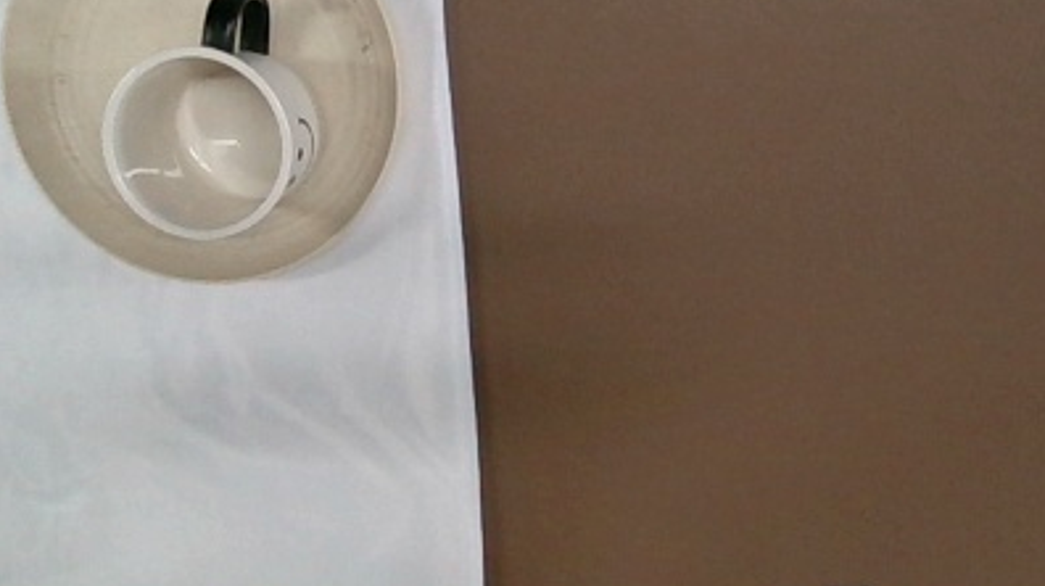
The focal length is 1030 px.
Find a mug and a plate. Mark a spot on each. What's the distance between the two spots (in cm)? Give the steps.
Mug: at (209, 141), depth ≈ 59.3 cm
Plate: at (88, 27), depth ≈ 58.1 cm
Difference across the image ≈ 9.2 cm
Depth difference = 59.3 - 58.1 = 1.2 cm
Total distance = sqrt(difference across the image^2 + depth difference^2) = sqrt(9.2^2 + 1.2^2) = 9.3 cm
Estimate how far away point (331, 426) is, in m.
0.630
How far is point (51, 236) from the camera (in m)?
0.612
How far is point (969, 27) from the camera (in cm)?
57.9
